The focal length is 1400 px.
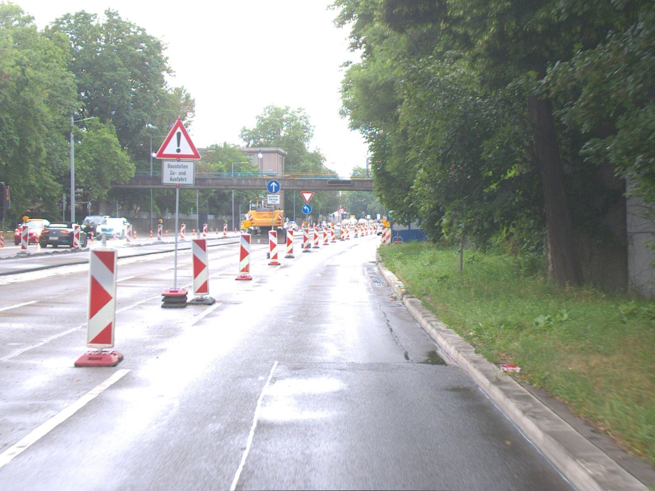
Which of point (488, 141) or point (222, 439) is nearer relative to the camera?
point (222, 439)

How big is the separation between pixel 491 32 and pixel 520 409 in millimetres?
10986

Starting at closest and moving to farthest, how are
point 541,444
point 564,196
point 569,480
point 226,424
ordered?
point 569,480 < point 541,444 < point 226,424 < point 564,196

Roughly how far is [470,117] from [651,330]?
335 inches

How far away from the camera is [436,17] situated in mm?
23842

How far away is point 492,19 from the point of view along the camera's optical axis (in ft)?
68.0

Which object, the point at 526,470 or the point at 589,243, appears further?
the point at 589,243

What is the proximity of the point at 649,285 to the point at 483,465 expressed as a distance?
1596 centimetres

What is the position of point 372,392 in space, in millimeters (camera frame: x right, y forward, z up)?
(416, 12912, -1341)

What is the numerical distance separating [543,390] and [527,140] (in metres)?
11.9

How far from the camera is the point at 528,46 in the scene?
20.7 m

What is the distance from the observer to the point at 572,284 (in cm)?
2370

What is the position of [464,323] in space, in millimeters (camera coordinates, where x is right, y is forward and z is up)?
(1865, 19083, -1056)

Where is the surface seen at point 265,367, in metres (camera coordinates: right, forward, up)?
(-0.66, 15.16, -1.31)

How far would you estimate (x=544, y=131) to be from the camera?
2359 centimetres

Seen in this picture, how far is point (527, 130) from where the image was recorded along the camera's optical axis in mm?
21931

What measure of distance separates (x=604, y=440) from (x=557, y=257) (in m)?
20.7

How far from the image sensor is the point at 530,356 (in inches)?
539

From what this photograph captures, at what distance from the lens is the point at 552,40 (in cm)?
2047

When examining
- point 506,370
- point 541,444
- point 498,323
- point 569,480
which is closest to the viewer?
point 569,480

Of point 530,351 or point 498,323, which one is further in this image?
point 498,323

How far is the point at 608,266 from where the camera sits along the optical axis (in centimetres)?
2500

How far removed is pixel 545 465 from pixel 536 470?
162mm
